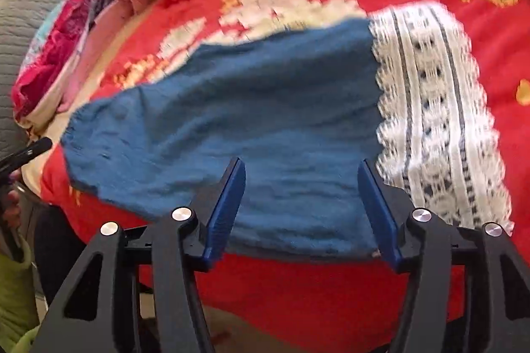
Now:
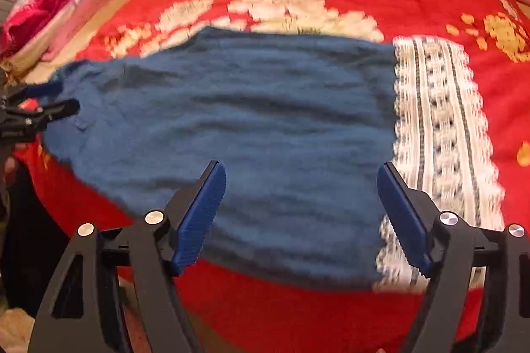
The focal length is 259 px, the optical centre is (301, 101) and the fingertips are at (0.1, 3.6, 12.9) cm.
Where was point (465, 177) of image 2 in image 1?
[454, 134]
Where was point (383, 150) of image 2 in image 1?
[371, 118]
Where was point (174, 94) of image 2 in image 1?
[179, 111]
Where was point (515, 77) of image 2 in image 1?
[502, 20]
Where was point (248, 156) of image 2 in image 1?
[249, 150]
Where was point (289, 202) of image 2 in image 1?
[289, 185]
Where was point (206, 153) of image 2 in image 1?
[213, 155]
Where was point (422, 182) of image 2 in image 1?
[411, 144]
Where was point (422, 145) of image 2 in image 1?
[409, 103]
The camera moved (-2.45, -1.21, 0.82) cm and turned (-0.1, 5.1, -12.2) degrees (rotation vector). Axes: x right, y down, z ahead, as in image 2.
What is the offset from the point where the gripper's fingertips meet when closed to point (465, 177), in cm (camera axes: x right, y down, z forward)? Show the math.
In image 1: (454, 134)
Lens distortion: too large to triangulate
Depth ≈ 11.7 cm
Right of the camera ≈ 9.1 cm
Down from the camera ≈ 4.2 cm
Offset = (right, down, depth) − fingertips = (9.1, 4.2, 11.7) − (0.1, 3.6, 12.9) = (9.0, 0.6, -1.2) cm
If I closed now, would that point be between the fingertips? no
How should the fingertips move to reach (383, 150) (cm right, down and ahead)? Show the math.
In image 1: (371, 118)
Lens distortion: small
Without the rotation = (371, 118) rotated by (0.1, -5.1, 12.2) degrees = (342, 129)
Parallax in x = 342 − 383 = -41 px
Pixels from centre = 342 − 301 = 41 px
Depth = (focal length × move right − pixels from centre × move ahead) ÷ parallax = (259 × (-2.45) − 41 × 0.82) ÷ (-41) = (-634.55 − 33.62) ÷ (-41) = -668.17 ÷ (-41) = 16.3 cm
Right of the camera ≈ 5.5 cm
Down from the camera ≈ 3.3 cm
Offset = (right, down, depth) − fingertips = (5.5, 3.3, 16.3) − (0.1, 3.6, 12.9) = (5.4, -0.3, 3.4) cm
If I closed now, would that point be between the fingertips? no
